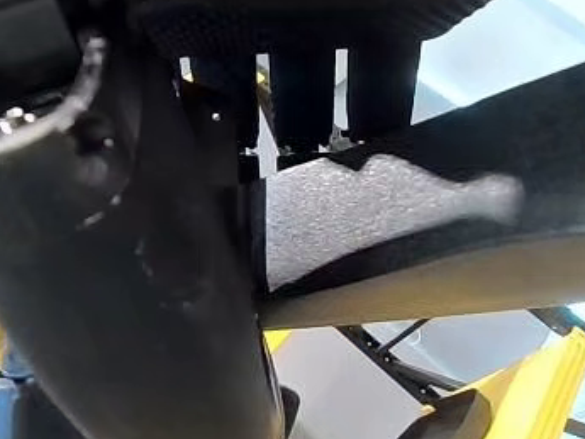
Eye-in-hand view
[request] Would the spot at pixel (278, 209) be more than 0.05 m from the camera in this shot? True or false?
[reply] true
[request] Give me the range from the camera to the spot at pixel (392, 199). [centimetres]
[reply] ~9 cm
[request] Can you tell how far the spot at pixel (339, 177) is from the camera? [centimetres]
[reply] ~9 cm
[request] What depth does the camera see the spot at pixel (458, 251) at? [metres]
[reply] ~0.08 m
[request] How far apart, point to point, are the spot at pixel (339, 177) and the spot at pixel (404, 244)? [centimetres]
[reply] ~2 cm
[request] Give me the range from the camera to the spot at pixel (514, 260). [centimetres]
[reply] ~8 cm
